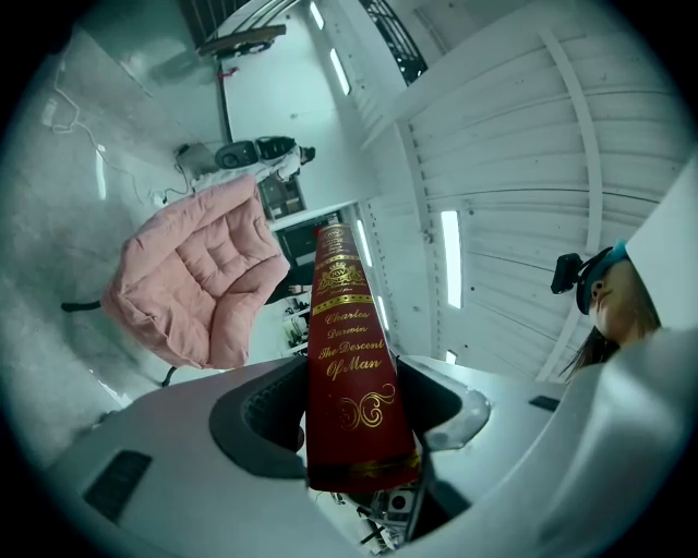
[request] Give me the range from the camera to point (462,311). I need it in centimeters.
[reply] 210.2 cm
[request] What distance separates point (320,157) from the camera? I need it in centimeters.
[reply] 242.6 cm
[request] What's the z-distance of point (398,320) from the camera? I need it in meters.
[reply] 4.338 m
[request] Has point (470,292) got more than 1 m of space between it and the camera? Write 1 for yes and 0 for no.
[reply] 1
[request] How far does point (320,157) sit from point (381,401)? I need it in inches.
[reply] 124.8 in
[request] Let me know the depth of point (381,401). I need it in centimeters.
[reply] 7.7 cm
